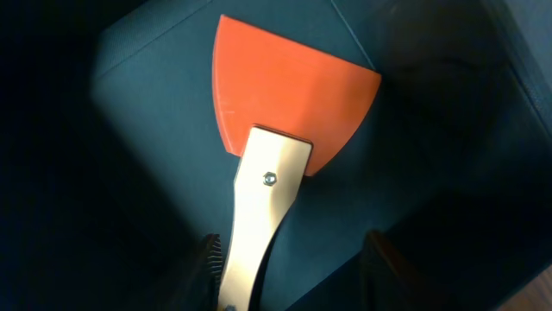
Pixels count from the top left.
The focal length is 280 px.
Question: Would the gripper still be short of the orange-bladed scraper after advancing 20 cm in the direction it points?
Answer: no

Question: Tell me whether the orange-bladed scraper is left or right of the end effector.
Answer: right

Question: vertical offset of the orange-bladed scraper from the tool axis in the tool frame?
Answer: 4 cm up

